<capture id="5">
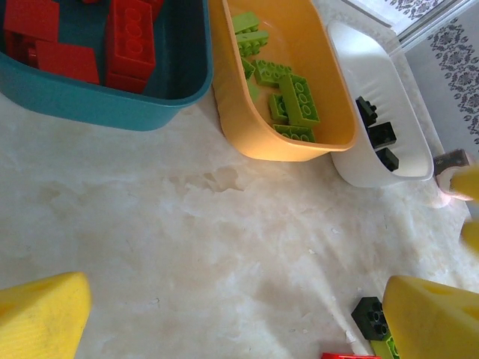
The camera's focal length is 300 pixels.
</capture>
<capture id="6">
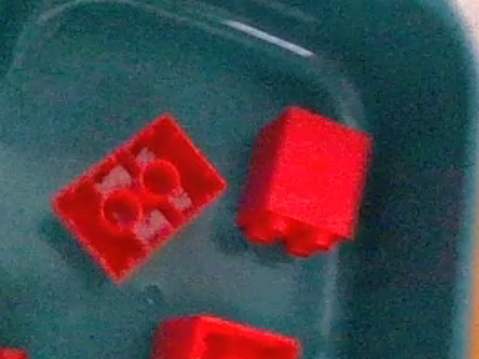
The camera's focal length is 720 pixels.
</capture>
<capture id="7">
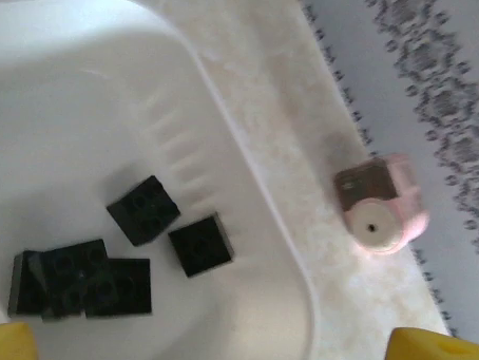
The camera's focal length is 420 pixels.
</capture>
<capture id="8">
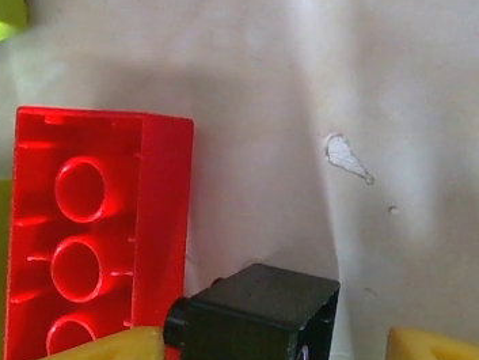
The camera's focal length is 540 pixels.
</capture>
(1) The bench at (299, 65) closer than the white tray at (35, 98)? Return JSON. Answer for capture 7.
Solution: {"result": false}
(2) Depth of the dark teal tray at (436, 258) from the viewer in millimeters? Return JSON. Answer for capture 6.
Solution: {"result_mm": 225}
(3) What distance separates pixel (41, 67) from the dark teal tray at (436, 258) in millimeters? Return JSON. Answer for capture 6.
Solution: {"result_mm": 147}
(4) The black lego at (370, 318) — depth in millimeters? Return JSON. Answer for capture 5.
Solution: {"result_mm": 318}
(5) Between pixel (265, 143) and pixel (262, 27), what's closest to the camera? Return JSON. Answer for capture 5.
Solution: {"result": "pixel (265, 143)"}
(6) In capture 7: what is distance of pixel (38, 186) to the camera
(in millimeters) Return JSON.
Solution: {"result_mm": 225}
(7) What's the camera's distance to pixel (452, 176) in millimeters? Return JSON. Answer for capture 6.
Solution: {"result_mm": 230}
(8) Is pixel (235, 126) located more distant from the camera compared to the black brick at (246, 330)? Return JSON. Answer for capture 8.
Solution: {"result": true}
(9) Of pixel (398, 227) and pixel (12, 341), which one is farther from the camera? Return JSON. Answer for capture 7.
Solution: {"result": "pixel (398, 227)"}
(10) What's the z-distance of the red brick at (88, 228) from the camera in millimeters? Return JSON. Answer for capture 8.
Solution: {"result_mm": 115}
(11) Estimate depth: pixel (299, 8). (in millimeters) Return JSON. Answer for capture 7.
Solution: {"result_mm": 483}
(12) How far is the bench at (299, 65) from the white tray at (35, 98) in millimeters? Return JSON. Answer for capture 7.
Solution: {"result_mm": 288}
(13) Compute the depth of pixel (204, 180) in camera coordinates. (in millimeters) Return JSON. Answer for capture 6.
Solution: {"result_mm": 234}
